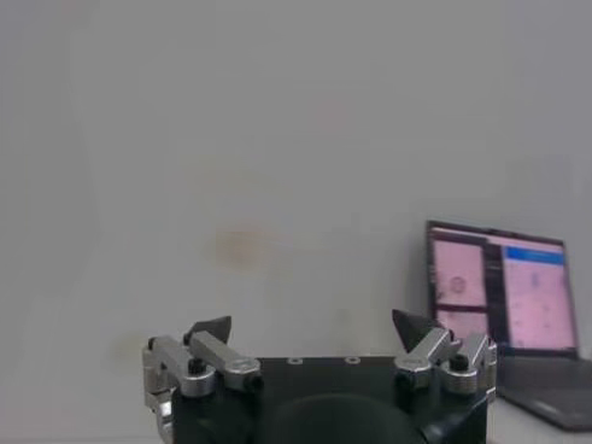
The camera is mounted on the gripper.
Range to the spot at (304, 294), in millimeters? about 720 mm
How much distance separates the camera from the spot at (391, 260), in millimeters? about 772 mm
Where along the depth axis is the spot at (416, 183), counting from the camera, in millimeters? about 797 mm
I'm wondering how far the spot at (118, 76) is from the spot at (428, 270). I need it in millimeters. about 640 mm
